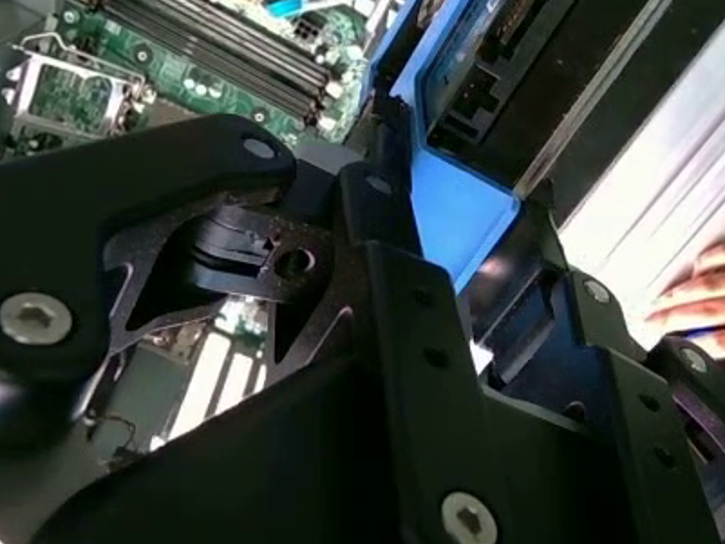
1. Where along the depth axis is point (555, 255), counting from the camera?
around 129 millimetres
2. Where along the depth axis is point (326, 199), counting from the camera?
around 114 millimetres
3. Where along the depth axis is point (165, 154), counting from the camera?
around 97 millimetres
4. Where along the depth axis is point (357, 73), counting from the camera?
around 411 millimetres
